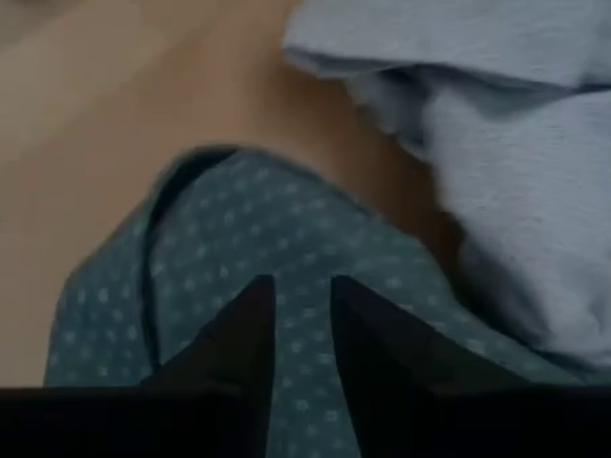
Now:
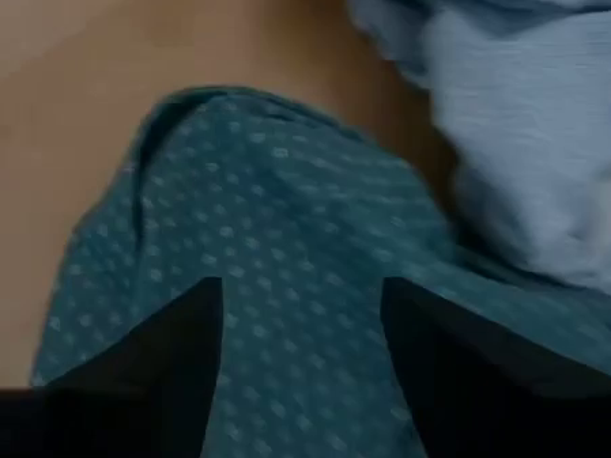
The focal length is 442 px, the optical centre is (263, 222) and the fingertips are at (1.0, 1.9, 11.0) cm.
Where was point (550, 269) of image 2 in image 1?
[568, 348]
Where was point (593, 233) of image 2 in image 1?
out of view
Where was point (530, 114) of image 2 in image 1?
[537, 194]
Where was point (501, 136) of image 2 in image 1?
[509, 216]
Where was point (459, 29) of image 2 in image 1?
[458, 111]
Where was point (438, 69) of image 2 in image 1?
[439, 150]
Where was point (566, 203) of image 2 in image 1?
[580, 283]
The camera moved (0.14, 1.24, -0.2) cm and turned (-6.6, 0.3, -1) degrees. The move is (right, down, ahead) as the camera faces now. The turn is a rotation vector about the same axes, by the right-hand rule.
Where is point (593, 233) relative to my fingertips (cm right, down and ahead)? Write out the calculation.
Match in image 1: out of view, so can't triangulate
Depth by eye ≈ 15.9 cm
Right of the camera ≈ 12.1 cm
Down from the camera ≈ 0.4 cm
From the fingertips = (right, down, depth) − fingertips = (12.1, 0.4, 15.9) − (1.0, 1.9, 11.0) = (11.1, -1.5, 4.9) cm
Is that point where the fingertips would close? no
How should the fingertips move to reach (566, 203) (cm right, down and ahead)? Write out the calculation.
Match in image 1: (580, 283)
Lens distortion: small
With the camera's turn undone = (580, 283) rotated by (6.6, -0.3, 1) degrees = (573, 237)
Disparity in y = 237 − 203 = 34 px
Pixels from centre = 237 − 222 = 15 px
Depth = (focal length × move down − pixels from centre × move ahead) / disparity = (442 × 1.24 − 15 × (-0.2)) / 34 = (548.08 − (-3)) / 34 = 551.08 / 34 = 16.2 cm
Right of the camera ≈ 11.3 cm
Down from the camera ≈ -0.7 cm
From the fingertips = (right, down, depth) − fingertips = (11.3, -0.7, 16.2) − (1.0, 1.9, 11.0) = (10.3, -2.6, 5.2) cm
Is that point where the fingertips would close? no
